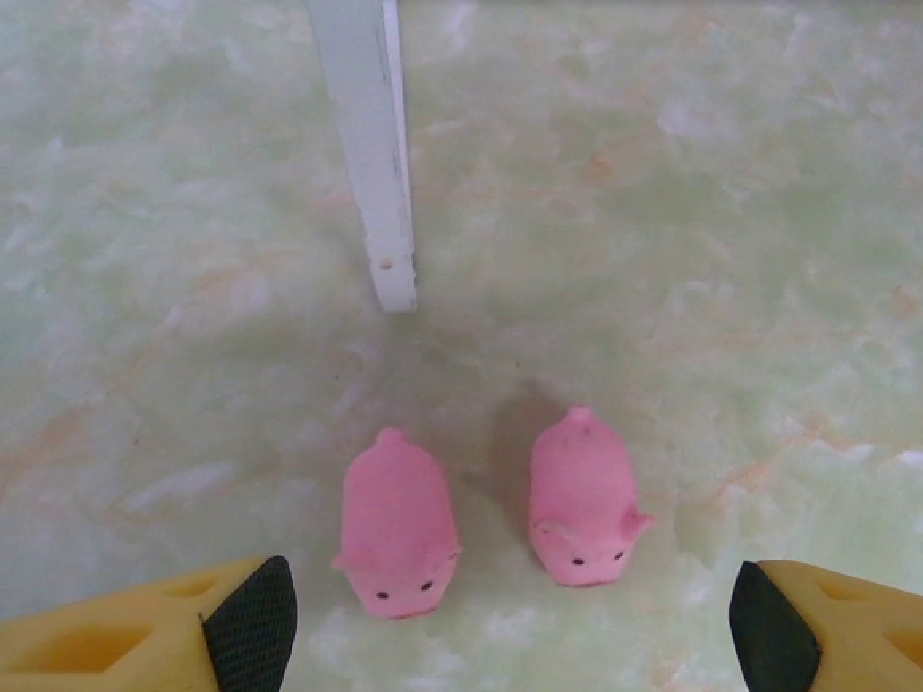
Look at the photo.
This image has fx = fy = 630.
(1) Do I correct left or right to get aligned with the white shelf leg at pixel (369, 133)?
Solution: With respect to the fingers, the white shelf leg at pixel (369, 133) is located on the left.
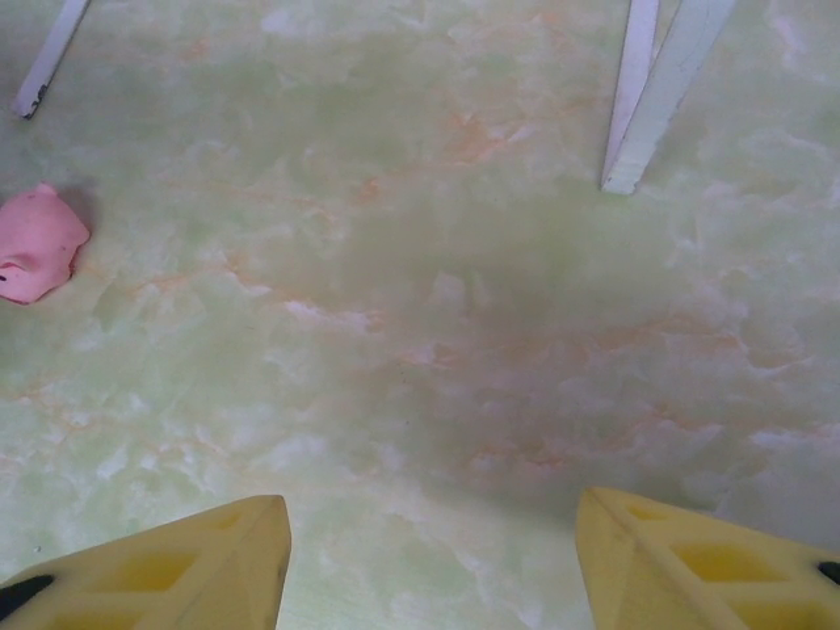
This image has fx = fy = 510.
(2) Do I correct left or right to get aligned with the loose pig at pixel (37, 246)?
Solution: With respect to the fingers, the loose pig at pixel (37, 246) is located on the left.
